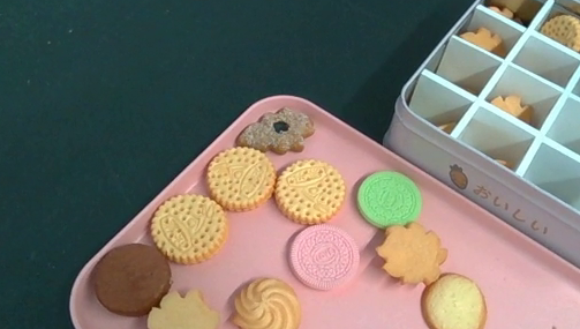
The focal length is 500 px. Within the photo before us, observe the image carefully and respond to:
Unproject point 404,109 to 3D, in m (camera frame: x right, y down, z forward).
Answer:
(0.074, -0.035, 0.325)

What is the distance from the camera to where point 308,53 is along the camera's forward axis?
1.381 ft

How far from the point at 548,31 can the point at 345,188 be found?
209 mm

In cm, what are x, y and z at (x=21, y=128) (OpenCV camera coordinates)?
(-19.7, -2.6, 37.1)

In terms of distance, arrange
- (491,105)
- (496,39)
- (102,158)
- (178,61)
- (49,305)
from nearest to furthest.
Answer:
(49,305), (491,105), (102,158), (496,39), (178,61)

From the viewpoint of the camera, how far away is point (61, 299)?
1.000 feet

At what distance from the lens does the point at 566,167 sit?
0.320 metres

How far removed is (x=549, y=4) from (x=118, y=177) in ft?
1.147

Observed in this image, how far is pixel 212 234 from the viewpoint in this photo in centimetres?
31.6

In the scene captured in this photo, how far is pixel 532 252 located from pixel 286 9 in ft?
0.924

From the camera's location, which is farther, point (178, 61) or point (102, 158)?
point (178, 61)

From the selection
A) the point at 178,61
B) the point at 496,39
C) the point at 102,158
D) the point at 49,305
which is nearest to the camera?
the point at 49,305

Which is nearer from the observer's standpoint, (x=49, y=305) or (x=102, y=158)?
(x=49, y=305)

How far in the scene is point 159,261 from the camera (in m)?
0.299

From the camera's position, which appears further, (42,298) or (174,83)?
(174,83)

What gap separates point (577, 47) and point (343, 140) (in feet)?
0.617

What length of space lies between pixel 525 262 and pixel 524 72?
13.3 centimetres

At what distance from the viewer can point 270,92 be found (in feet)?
1.302

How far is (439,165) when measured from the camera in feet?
1.108

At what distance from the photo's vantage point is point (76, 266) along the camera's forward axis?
0.317 metres

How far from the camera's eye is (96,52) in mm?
414

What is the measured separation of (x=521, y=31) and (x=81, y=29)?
35.2cm

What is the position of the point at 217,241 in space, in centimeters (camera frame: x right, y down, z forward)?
(-4.5, 4.9, 31.3)
